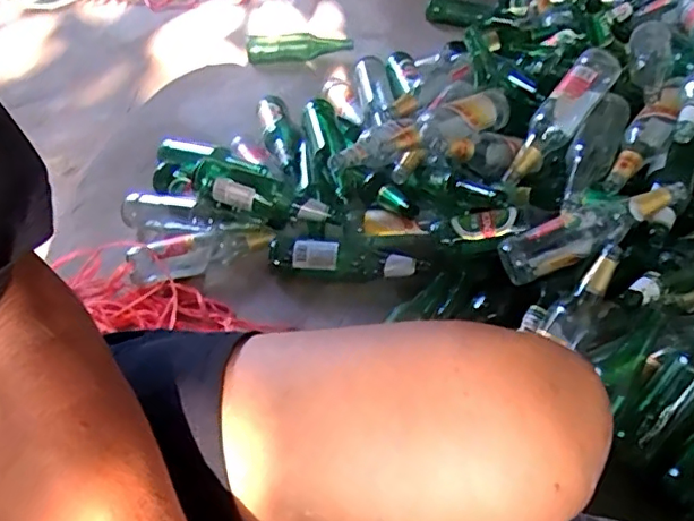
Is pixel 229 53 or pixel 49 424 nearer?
pixel 49 424

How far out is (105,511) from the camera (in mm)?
256

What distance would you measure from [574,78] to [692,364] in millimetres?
506

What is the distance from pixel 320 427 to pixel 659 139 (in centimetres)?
101.5

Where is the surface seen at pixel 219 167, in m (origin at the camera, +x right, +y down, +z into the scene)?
(-0.239, -0.174, 1.178)

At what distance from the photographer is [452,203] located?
1.018 meters

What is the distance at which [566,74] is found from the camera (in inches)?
42.21

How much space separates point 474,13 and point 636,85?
34.38 inches

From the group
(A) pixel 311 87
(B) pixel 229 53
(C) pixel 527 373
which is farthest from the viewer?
(B) pixel 229 53

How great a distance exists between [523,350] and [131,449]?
0.623 ft

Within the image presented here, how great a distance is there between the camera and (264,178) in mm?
1142

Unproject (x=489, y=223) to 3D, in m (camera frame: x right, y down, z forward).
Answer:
(0.221, -0.057, 0.977)

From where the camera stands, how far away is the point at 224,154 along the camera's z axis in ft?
3.990

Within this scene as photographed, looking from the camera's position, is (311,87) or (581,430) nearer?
(581,430)

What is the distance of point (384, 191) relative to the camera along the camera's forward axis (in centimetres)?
109.2

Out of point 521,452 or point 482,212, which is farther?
point 482,212

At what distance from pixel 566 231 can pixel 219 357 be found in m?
0.724

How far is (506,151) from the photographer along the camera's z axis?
3.523 feet

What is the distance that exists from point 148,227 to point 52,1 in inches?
53.65

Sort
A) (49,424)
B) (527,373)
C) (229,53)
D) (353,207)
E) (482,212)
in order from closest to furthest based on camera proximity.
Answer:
(49,424) < (527,373) < (482,212) < (353,207) < (229,53)

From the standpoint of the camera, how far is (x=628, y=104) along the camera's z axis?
1.128m

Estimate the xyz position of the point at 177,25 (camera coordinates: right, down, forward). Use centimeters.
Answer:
(-52.4, -72.5, 194.8)

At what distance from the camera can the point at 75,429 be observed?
0.273 meters
